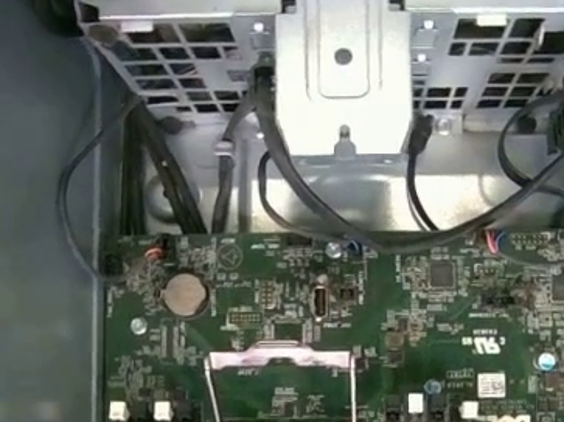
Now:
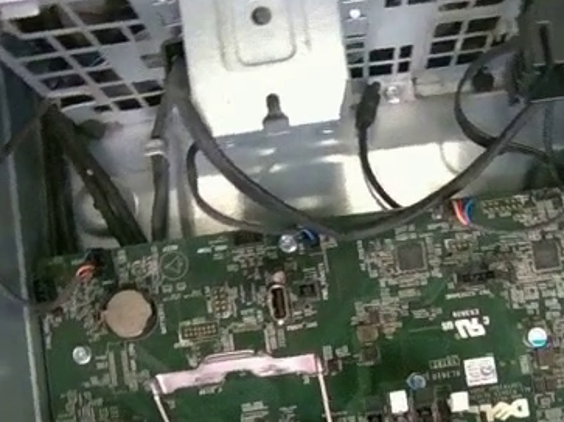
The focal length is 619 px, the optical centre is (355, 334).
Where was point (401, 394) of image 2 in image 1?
[418, 397]
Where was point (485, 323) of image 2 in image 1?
[501, 343]
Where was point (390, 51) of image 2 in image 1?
[447, 91]
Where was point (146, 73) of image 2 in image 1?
[229, 85]
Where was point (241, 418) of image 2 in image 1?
[273, 400]
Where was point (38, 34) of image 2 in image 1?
[144, 45]
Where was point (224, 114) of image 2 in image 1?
[302, 137]
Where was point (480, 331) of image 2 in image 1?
[496, 349]
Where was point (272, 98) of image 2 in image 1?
[344, 128]
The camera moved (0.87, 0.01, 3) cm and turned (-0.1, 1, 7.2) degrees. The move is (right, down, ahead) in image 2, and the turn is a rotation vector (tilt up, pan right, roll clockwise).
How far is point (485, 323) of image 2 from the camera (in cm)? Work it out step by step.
Same point in image 1: (501, 343)
Lens distortion: small
Corrected for the turn = (501, 343) rotated by (0.1, -1, -7.2) degrees = (490, 324)
Shift in x = 490 - 485 = 5 px, too small to triangulate
Estimated depth ≈ 26.5 cm
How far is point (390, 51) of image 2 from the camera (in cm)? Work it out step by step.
Same point in image 1: (447, 91)
Lens distortion: small
Corrected for the turn = (447, 91) rotated by (0.1, -1, -7.2) degrees = (405, 81)
Shift in y = 81 - 51 = 30 px
Pixels from centre = 81 - 334 = -253 px
Depth = (focal length × move down - pixels from centre × move ahead) / shift = (619 × 0.01 - (-253) × 3) / 30 = (6.19 - (-759)) / 30 = 765.19 / 30 = 25.5 cm
